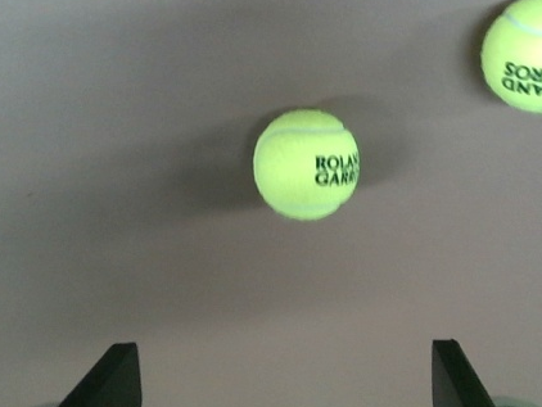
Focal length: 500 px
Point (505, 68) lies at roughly 10.3 inches from the camera.
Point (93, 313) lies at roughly 16.9 inches from the camera.
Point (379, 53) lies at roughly 12.2 inches from the camera.
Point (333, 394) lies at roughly 17.9 inches from the camera.
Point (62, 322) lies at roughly 17.2 inches from the camera.
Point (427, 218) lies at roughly 14.3 inches from the camera.
